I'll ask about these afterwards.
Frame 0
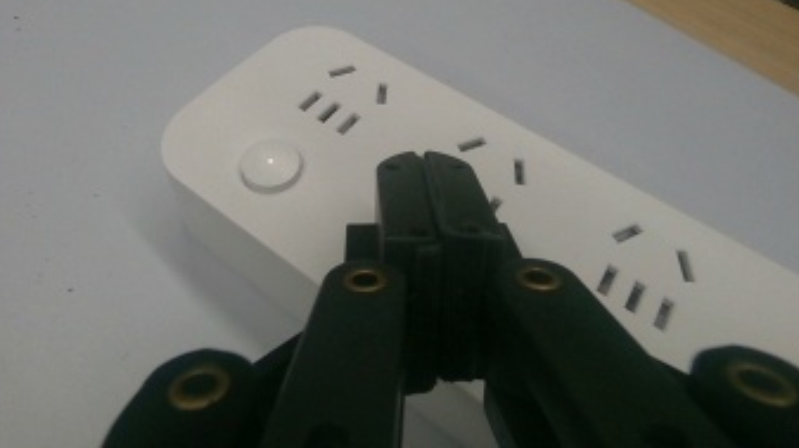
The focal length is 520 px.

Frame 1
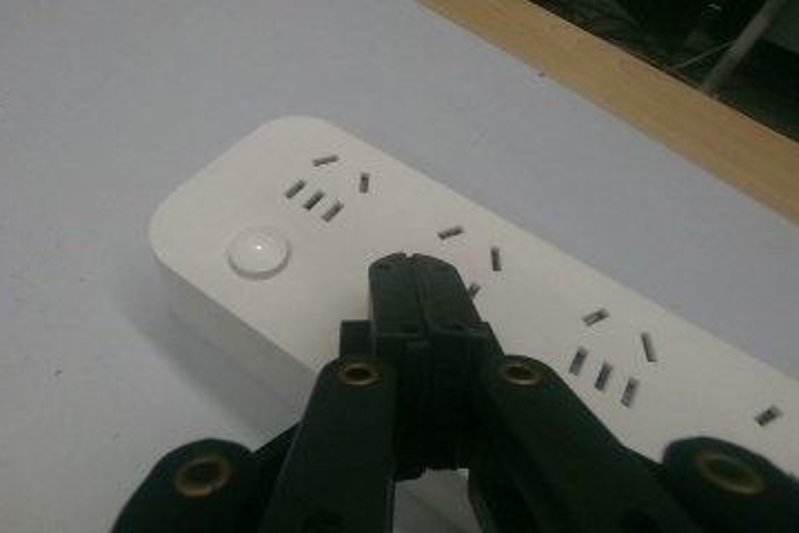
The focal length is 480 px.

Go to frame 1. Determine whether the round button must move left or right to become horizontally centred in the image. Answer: right
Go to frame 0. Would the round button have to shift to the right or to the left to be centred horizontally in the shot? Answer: right
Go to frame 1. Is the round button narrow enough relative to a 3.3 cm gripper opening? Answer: yes
